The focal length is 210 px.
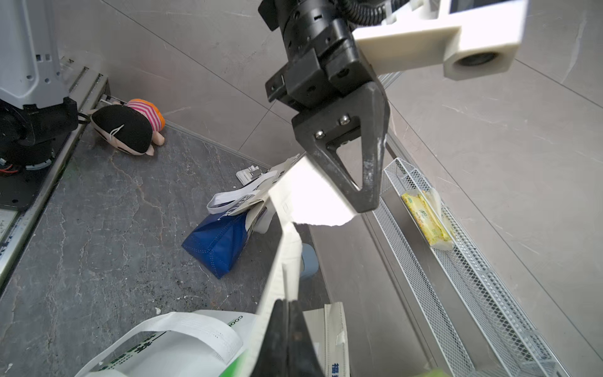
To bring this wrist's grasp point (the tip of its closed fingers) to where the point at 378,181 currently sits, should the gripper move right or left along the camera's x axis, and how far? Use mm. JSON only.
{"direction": "right", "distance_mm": 58}

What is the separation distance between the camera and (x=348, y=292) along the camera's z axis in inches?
27.09

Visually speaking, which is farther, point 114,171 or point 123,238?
point 114,171

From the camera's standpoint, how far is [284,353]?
65mm

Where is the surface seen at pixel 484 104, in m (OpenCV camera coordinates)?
(0.498, -0.202, 0.540)

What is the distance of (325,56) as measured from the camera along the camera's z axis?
12.5 centimetres

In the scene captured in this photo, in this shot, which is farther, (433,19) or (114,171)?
(114,171)

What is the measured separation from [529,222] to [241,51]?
2.611 ft

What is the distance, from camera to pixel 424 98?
0.660 meters

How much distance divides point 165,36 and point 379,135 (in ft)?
2.179

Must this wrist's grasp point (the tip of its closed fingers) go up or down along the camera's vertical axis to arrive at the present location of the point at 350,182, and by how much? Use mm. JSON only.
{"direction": "up", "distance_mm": 55}

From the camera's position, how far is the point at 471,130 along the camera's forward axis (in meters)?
0.546

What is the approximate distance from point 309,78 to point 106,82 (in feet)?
2.384

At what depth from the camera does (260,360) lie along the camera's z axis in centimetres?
6.1

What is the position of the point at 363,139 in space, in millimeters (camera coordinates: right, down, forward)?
(48, -31, 138)

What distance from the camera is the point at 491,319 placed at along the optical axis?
1.331 ft

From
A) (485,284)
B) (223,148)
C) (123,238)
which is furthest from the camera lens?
(223,148)

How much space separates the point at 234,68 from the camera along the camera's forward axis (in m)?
0.644

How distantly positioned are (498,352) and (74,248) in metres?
0.729

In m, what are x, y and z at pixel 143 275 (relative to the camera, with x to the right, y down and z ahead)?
(-0.275, 0.151, 0.393)

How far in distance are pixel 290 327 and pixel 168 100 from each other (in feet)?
2.544

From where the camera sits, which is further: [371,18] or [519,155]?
[519,155]

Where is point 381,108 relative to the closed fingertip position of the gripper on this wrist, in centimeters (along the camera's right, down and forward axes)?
(5.7, -9.8, 3.8)

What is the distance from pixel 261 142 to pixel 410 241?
0.621 m

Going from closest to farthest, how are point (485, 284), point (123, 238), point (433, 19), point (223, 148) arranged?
point (433, 19), point (123, 238), point (485, 284), point (223, 148)

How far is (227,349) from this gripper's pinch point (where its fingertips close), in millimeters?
155

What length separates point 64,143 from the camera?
42.3cm
